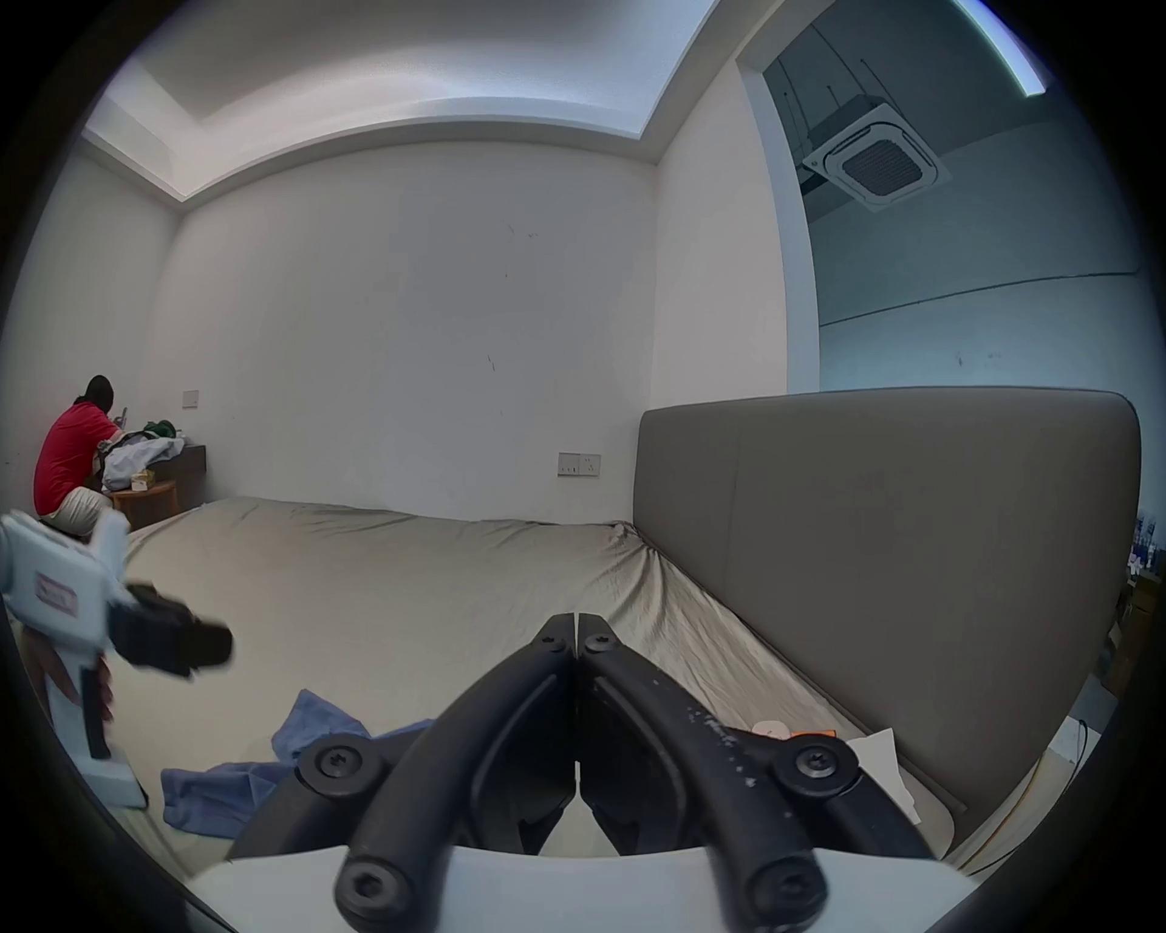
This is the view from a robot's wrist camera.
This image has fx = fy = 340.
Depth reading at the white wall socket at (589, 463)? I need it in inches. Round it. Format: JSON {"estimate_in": 57}
